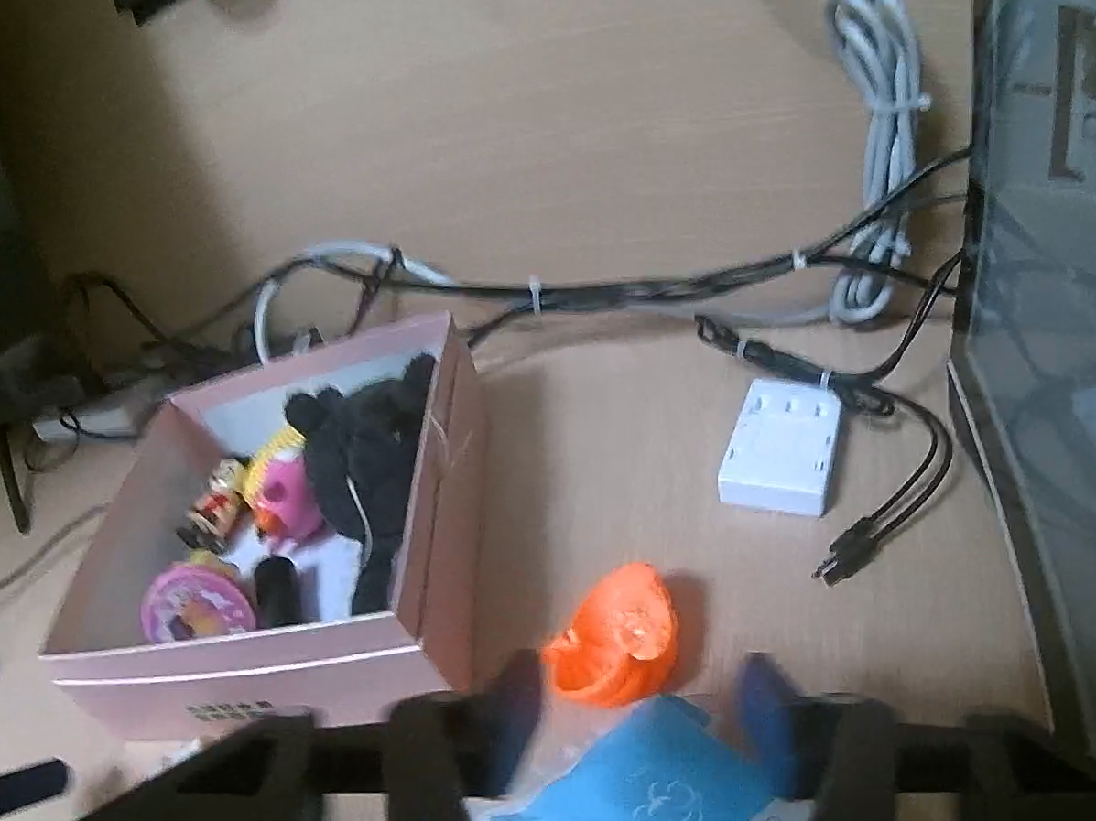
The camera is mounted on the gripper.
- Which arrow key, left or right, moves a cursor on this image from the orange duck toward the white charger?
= right
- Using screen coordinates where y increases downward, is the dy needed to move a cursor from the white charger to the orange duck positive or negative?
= positive
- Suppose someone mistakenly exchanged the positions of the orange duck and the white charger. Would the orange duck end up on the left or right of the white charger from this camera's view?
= right
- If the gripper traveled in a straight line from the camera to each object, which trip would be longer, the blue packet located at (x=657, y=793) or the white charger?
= the white charger
